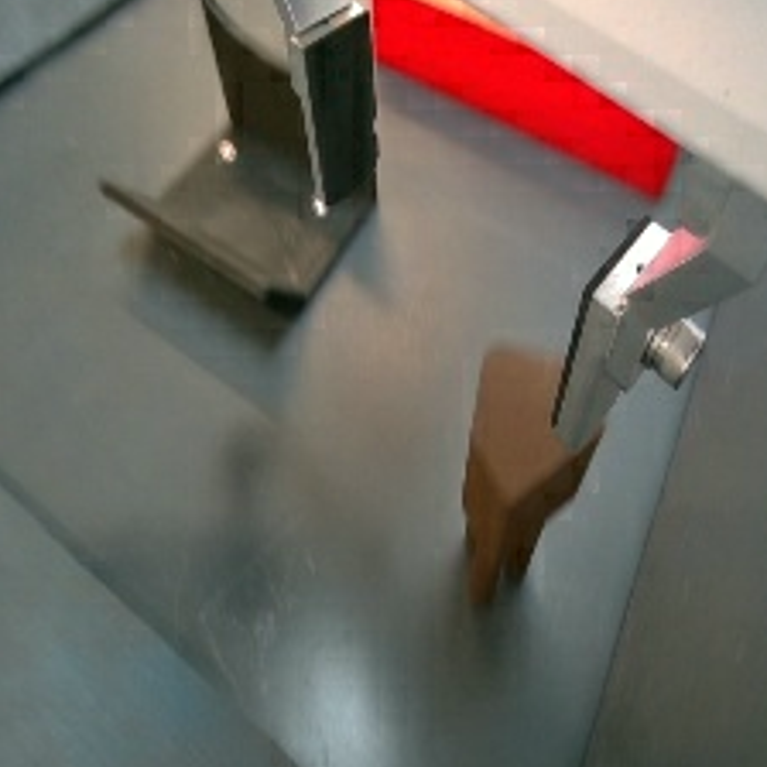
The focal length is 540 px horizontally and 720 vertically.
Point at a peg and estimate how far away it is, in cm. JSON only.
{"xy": [515, 90], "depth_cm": 36.7}
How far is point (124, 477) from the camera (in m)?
0.265
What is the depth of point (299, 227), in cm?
33.0
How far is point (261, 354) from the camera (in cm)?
29.8
